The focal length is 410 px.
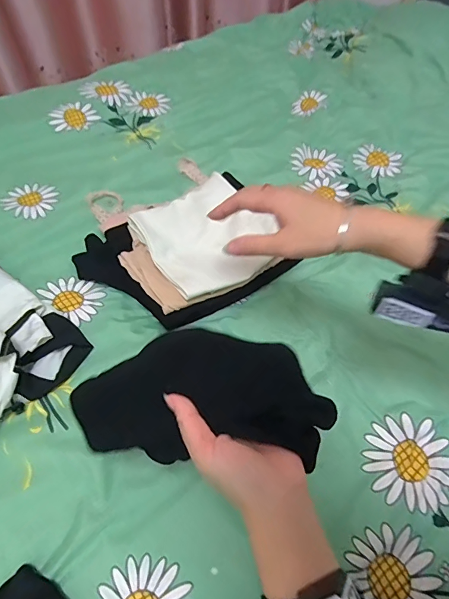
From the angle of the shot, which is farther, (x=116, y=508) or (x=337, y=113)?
(x=337, y=113)

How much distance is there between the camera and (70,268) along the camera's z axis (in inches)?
24.05

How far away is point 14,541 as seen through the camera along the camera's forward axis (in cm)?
39.6

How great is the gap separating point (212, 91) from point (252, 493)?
2.712ft

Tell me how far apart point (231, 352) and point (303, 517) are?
14.6 centimetres

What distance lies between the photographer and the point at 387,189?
724mm

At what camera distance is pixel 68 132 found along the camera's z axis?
0.805 metres

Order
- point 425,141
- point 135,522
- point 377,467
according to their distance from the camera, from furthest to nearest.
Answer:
1. point 425,141
2. point 377,467
3. point 135,522

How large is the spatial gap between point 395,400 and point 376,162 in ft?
1.548

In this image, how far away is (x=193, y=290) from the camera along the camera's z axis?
1.740ft

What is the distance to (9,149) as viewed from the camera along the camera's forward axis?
30.23 inches

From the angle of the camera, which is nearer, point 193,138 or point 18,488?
point 18,488

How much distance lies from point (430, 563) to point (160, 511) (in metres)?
0.273

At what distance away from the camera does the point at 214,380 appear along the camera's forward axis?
35.9 centimetres

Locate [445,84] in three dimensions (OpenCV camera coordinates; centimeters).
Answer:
(45.7, -44.6, 84.5)

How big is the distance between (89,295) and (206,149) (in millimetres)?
372

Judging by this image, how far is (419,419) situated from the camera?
48.3cm

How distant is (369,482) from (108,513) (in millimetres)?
275

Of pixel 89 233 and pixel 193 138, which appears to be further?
pixel 193 138

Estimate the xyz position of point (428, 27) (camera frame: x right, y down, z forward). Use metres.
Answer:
(0.453, -0.605, 0.906)

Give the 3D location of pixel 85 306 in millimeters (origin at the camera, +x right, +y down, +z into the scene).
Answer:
(-194, 10, 570)

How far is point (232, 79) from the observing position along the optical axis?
914 mm

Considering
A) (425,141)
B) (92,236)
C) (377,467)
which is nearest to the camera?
(377,467)
